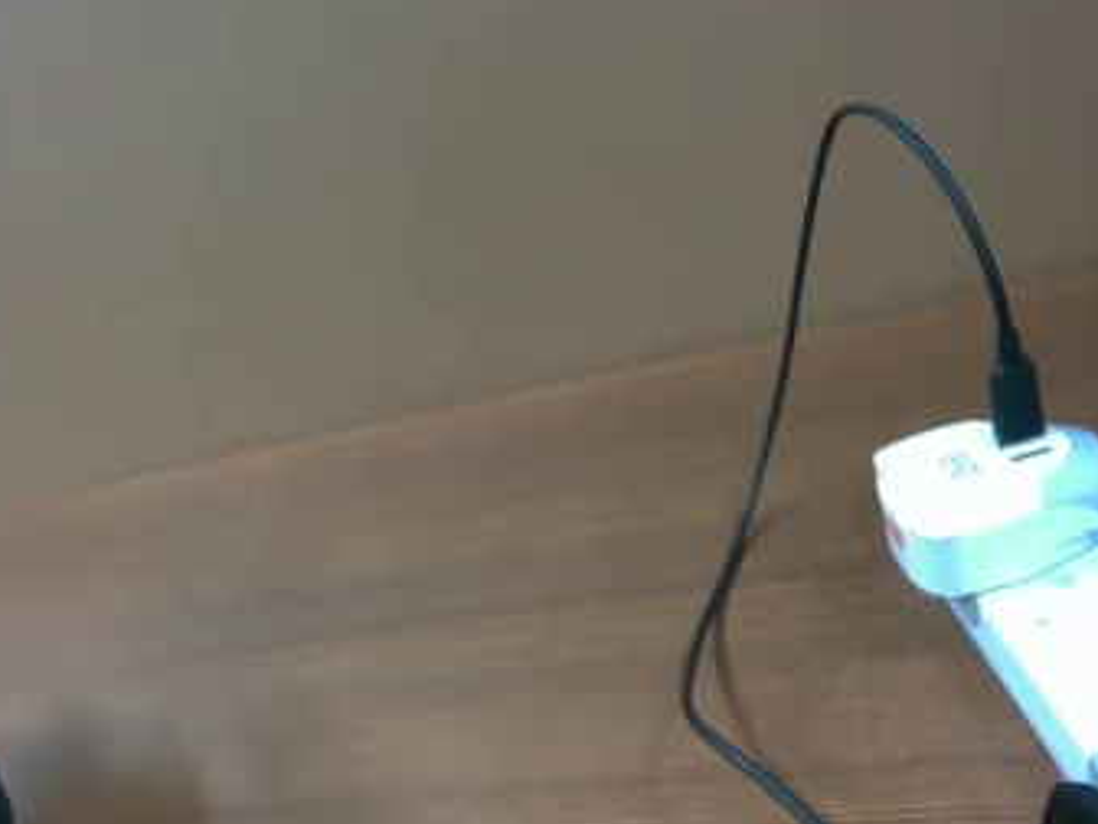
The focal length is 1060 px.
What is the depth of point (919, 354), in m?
0.528
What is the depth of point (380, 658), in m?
0.453
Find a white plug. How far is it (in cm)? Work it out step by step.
Location: (995, 508)
Edge pixels: (983, 424), (1021, 576)
Apparent size = √((1021 − 983)² + (576 − 424)²) = 157 px
Actual size ≈ 5.0 cm
Depth = focal length × actual size / apparent size = 1060 × 5.0 / 157 = 33.8 cm
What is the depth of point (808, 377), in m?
0.546
